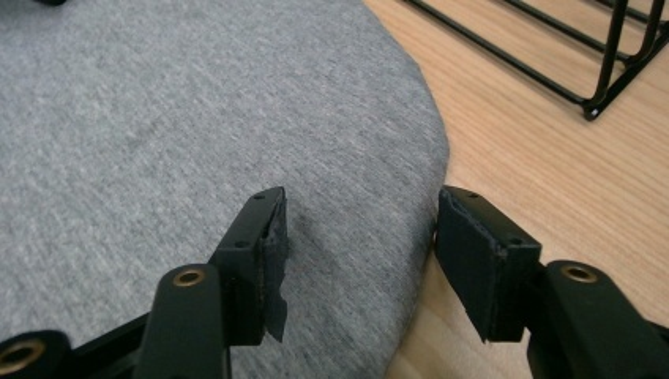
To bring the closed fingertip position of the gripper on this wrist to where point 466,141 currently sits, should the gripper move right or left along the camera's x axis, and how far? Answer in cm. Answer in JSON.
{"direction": "right", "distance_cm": 4.1}

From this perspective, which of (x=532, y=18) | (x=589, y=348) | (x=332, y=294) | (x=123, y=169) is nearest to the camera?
(x=589, y=348)

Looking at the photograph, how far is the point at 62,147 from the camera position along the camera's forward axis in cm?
11.7

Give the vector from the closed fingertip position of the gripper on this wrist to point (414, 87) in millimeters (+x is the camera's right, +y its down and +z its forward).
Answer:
(23, -47, 24)

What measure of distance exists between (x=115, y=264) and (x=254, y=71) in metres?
0.083

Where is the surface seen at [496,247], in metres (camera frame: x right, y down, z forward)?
(0.032, 0.011, 0.068)

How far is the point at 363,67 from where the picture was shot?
0.132m

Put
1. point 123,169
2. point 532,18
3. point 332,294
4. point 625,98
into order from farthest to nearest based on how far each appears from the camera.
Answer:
point 532,18 > point 625,98 > point 123,169 > point 332,294

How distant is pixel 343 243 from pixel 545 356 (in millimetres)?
50

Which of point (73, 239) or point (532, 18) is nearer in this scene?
point (73, 239)

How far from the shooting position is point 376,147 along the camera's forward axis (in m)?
0.108

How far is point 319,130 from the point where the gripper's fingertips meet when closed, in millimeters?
30

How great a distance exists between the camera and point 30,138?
0.120 metres

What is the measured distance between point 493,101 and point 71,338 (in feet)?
0.518

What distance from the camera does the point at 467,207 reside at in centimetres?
8.1

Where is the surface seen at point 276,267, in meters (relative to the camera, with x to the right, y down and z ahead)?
(-0.013, 0.018, 0.079)

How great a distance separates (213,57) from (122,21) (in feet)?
0.178

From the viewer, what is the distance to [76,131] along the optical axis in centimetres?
12.1

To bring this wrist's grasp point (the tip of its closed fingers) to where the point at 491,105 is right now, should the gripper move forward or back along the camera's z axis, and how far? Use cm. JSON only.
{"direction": "forward", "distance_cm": 2.4}

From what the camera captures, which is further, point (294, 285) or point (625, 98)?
point (625, 98)

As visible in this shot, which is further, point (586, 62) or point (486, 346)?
point (586, 62)

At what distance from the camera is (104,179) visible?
11.0cm

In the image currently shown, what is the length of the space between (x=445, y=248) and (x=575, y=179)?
6.6cm

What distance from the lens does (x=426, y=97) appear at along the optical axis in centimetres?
13.5

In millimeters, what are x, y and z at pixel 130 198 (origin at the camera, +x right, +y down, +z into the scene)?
(-63, 3, 105)

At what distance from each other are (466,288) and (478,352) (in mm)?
33

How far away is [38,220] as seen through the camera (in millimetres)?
101
